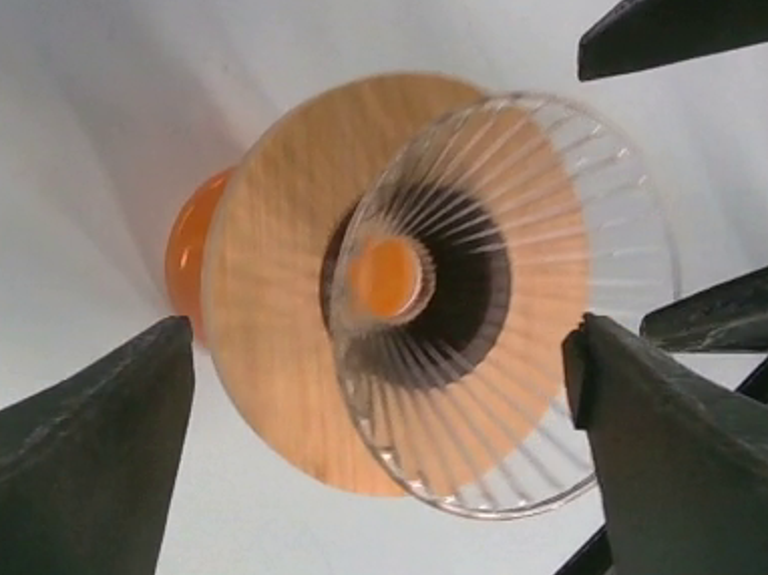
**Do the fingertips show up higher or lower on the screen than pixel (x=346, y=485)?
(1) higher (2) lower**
(1)

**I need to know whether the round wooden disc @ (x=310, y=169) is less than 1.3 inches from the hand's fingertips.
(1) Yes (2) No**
(2)

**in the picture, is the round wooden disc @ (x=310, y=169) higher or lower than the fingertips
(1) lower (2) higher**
(2)

